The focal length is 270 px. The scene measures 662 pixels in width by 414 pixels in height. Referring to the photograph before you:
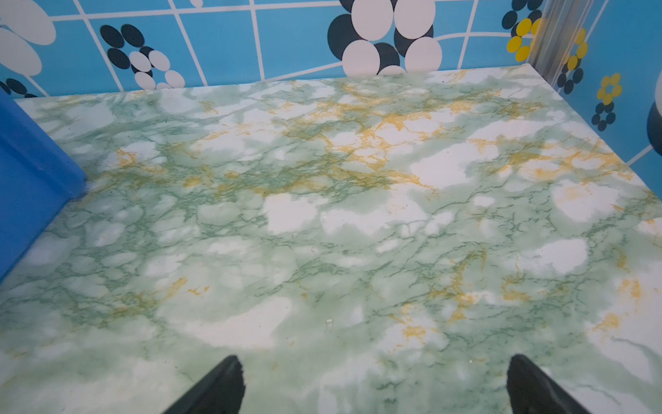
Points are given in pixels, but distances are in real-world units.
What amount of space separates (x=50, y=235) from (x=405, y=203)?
0.28 meters

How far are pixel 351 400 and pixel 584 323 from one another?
0.15 meters

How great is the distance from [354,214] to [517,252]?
0.12m

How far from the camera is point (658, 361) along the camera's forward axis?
13.4 cm

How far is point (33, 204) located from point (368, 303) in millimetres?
258

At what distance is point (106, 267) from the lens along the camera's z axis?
0.21 m

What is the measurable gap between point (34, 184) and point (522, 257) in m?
0.36

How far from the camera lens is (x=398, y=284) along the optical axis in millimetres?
181

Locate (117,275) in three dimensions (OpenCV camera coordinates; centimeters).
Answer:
(-14.9, 4.6, 20.9)

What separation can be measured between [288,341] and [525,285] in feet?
0.52

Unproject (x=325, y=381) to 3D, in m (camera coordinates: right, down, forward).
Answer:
(-0.002, 0.090, 0.150)

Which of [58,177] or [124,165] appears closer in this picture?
[58,177]

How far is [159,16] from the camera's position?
0.38 m

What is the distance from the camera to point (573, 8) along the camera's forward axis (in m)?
0.34

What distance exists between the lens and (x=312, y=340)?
16.5 centimetres

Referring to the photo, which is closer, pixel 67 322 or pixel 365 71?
pixel 67 322

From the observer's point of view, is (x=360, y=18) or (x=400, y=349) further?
(x=360, y=18)

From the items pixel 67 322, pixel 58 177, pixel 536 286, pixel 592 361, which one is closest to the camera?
pixel 592 361

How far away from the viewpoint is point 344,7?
1.220ft

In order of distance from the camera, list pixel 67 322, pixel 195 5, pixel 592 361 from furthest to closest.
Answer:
pixel 195 5 > pixel 67 322 > pixel 592 361

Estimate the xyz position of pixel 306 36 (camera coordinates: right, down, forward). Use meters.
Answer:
(-0.031, -0.220, 0.395)

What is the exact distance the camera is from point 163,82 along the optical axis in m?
0.43

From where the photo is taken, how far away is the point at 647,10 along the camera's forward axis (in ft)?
0.88
